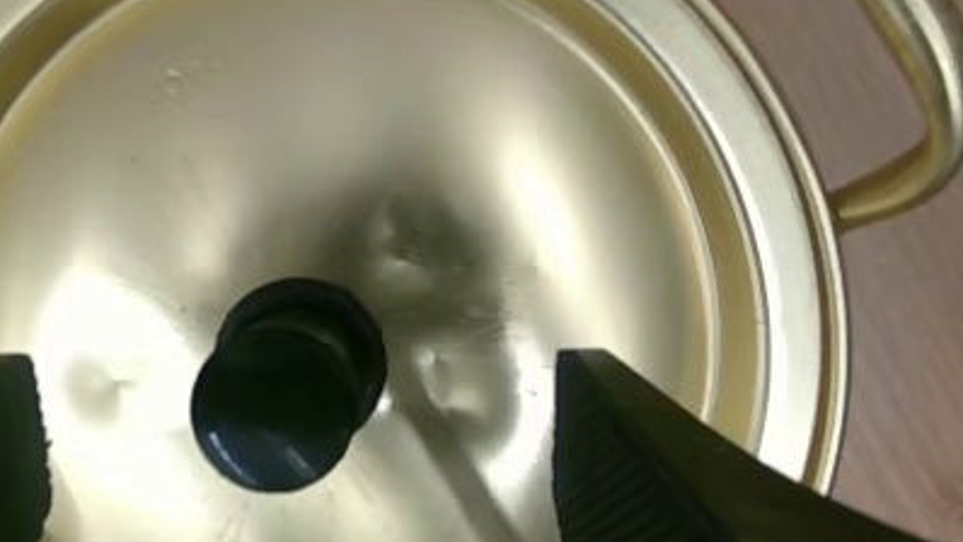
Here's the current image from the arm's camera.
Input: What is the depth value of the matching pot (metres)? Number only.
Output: 0.127
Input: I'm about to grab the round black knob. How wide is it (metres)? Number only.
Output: 0.023
